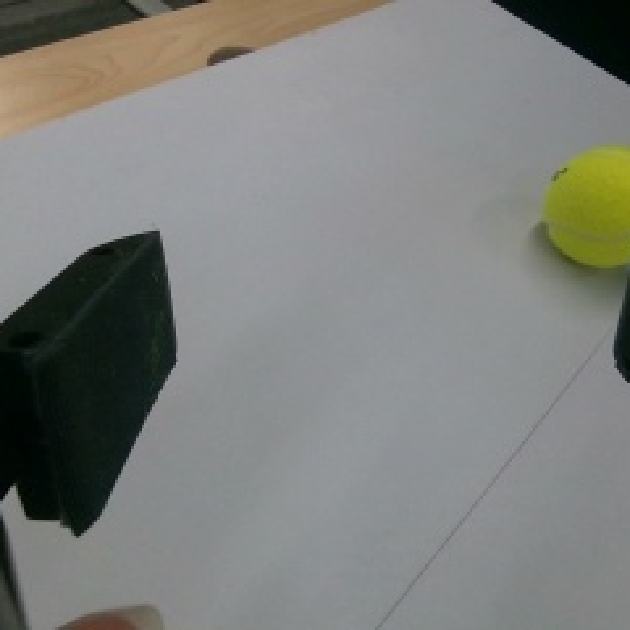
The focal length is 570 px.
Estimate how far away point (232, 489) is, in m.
0.216
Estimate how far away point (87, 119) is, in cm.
32.4
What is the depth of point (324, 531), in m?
0.214
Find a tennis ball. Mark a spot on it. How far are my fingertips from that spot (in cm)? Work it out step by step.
Where the fingertips would meet: at (384, 290), depth ≈ 10.8 cm
Tennis ball: at (607, 190), depth ≈ 28.9 cm
Ahead = object depth - fingertip depth = 28.9 - 10.8 = 18.1 cm
Right of the fingertips ≈ 12.2 cm
Down from the fingertips ≈ -5.9 cm
Distance = √(ahead² + right² + down²) = √(18.1² + 12.2² + (-5.9)²) = 22.6 cm
